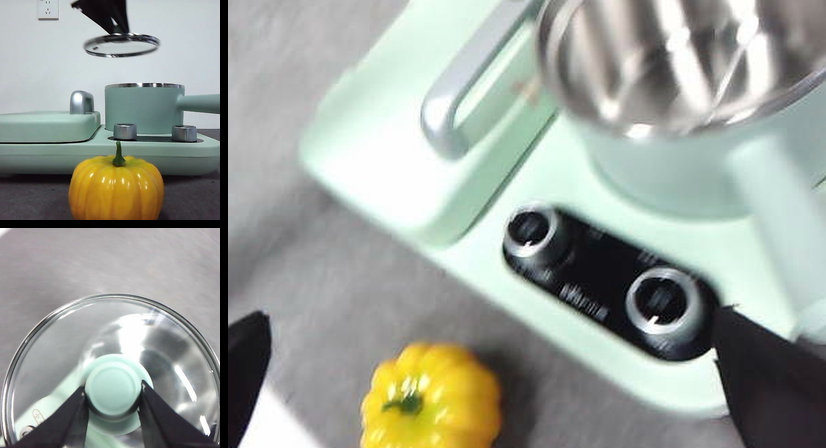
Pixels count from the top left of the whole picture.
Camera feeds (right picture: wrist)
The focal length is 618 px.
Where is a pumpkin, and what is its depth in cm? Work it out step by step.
Location: (432, 416)
Edges: (361, 415), (500, 420)
Apparent span = √((500 − 361)² + (420 − 415)²) = 139 px
Physical span ≈ 8.1 cm
Distance from the camera = focal length × physical span ÷ apparent span = 618 × 8.1 ÷ 139 = 36.0 cm
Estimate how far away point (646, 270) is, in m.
0.324
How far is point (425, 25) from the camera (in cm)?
46.8
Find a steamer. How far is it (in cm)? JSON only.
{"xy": [714, 18], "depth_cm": 31.8}
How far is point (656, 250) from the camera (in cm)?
33.2
